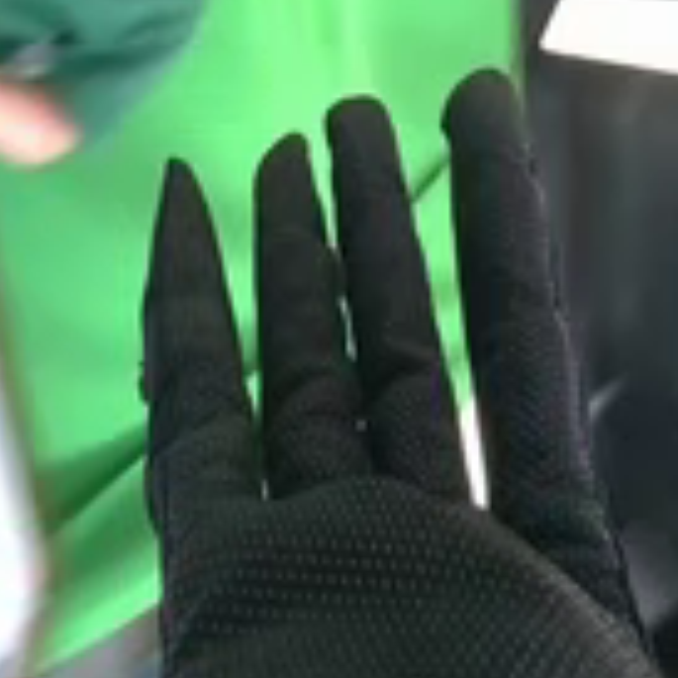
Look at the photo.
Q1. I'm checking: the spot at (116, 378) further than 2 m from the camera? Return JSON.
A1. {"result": false}

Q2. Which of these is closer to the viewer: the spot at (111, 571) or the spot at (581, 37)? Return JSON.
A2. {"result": "spot at (111, 571)"}

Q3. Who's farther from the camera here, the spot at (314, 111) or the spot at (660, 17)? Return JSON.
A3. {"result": "spot at (660, 17)"}

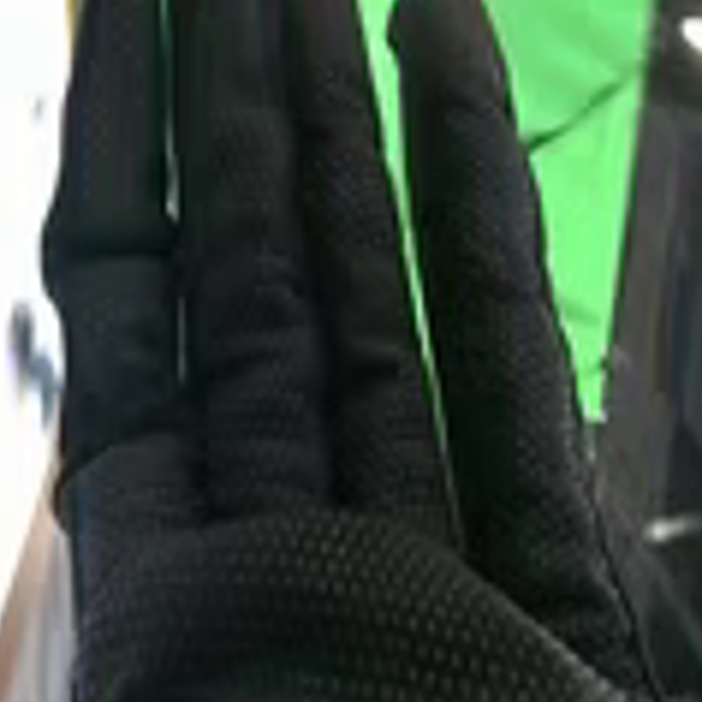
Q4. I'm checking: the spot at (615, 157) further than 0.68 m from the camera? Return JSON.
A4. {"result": true}

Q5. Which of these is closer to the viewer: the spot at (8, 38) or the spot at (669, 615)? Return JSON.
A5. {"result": "spot at (8, 38)"}

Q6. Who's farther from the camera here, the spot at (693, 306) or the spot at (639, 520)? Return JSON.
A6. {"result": "spot at (639, 520)"}

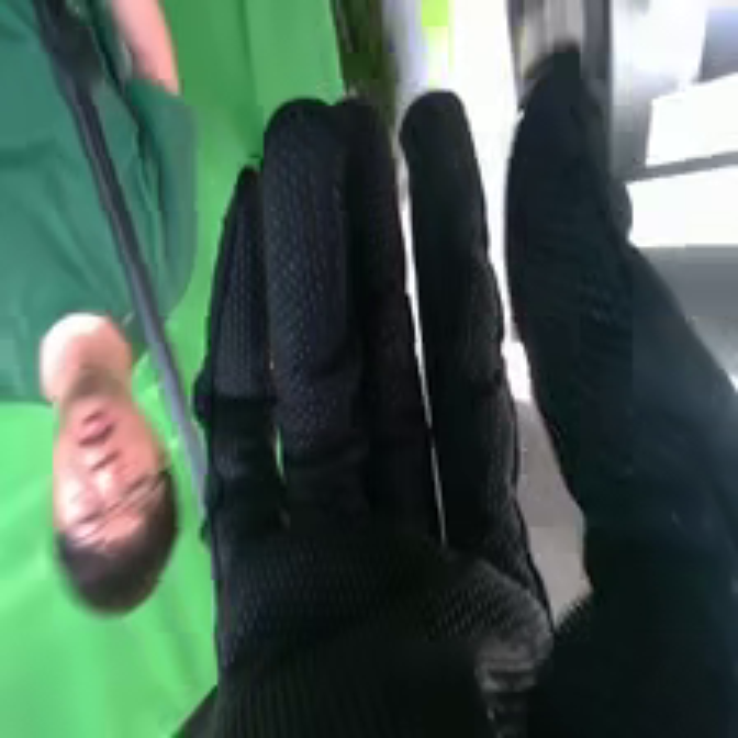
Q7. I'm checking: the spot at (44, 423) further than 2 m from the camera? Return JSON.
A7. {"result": false}

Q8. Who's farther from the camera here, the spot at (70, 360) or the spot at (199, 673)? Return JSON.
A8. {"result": "spot at (199, 673)"}

